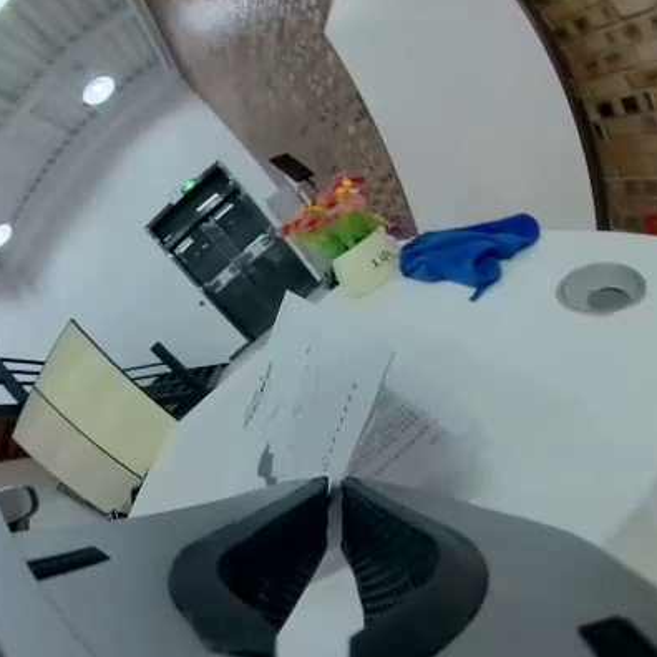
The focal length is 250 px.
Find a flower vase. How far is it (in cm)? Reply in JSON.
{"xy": [365, 266], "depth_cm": 38.7}
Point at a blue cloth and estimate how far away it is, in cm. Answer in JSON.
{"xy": [465, 254], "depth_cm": 23.2}
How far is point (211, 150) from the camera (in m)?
3.680
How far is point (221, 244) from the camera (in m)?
4.465
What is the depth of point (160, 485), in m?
0.379
